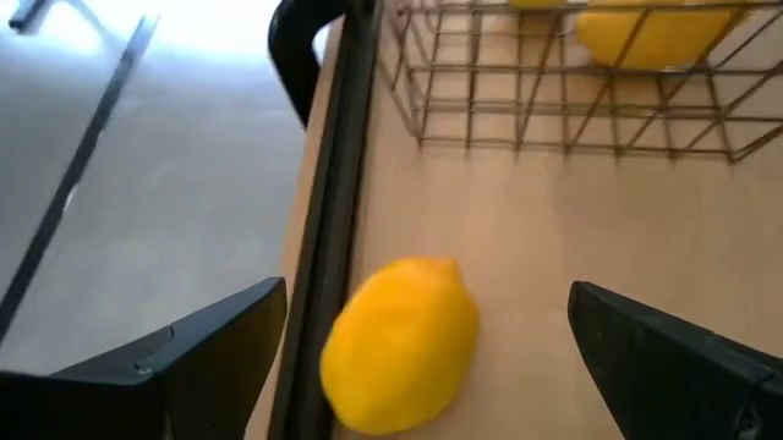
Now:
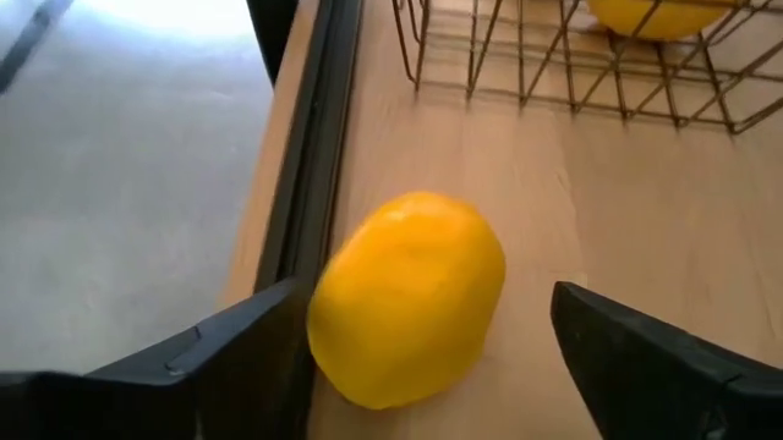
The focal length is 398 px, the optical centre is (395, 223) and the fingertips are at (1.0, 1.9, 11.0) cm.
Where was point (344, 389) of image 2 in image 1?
[348, 421]
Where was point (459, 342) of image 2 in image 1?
[437, 381]
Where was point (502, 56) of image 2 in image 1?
[499, 105]
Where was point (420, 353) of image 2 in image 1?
[403, 393]
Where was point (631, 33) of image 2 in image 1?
[614, 65]
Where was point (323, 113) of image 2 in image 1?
[337, 181]
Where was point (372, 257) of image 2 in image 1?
[366, 317]
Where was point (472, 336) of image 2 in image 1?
[451, 373]
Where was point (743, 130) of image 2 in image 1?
[742, 157]
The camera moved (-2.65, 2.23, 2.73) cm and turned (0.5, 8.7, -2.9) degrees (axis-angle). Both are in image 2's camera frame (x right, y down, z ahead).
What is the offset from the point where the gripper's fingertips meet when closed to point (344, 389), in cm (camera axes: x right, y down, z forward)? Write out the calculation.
Match in image 1: (348, 421)
Lens distortion: small
With the camera's turn undone = (348, 421) rotated by (-0.5, -8.7, 2.9) degrees = (274, 428)
Disparity in x = 274 − 344 = -70 px
Pixels from centre = 274 − 395 = -121 px
Depth = (focal length × move right − pixels from centre × move ahead) ÷ disparity = (398 × (-2.65) − (-121) × 2.73) ÷ (-70) = (-1054.7 − (-330.33)) ÷ (-70) = -724.37 ÷ (-70) = 10.3 cm
Right of the camera = (x − centre x) × depth ÷ focal length = (344 − 395) × 10.3 ÷ 398 = -1.3 cm
Down from the camera = (y − centre y) × depth ÷ focal length = (389 − 223) × 10.3 ÷ 398 = 4.3 cm
From the fingertips = (right, down, depth) − fingertips = (-1.3, 4.3, 10.3) − (1.0, 1.9, 11.0) = (-2.3, 2.4, -0.7) cm
Is that point where the fingertips would close? no
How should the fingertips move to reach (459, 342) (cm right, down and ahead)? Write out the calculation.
Match in image 1: (437, 381)
Lens distortion: small
With the camera's turn undone = (437, 381) rotated by (-0.5, -8.7, 2.9) degrees = (368, 385)
Disparity in x = 368 − 459 = -91 px
Pixels from centre = 368 − 395 = -27 px
Depth = (focal length × move right − pixels from centre × move ahead) ÷ disparity = (398 × (-2.65) − (-27) × 2.73) ÷ (-91) = (-1054.7 − (-73.71)) ÷ (-91) = -980.99 ÷ (-91) = 10.8 cm
Right of the camera = (x − centre x) × depth ÷ focal length = (459 − 395) × 10.8 ÷ 398 = 1.7 cm
Down from the camera = (y − centre y) × depth ÷ focal length = (342 − 223) × 10.8 ÷ 398 = 3.2 cm
From the fingertips = (right, down, depth) − fingertips = (1.7, 3.2, 10.8) − (1.0, 1.9, 11.0) = (0.7, 1.3, -0.2) cm
Is that point where the fingertips would close? maybe
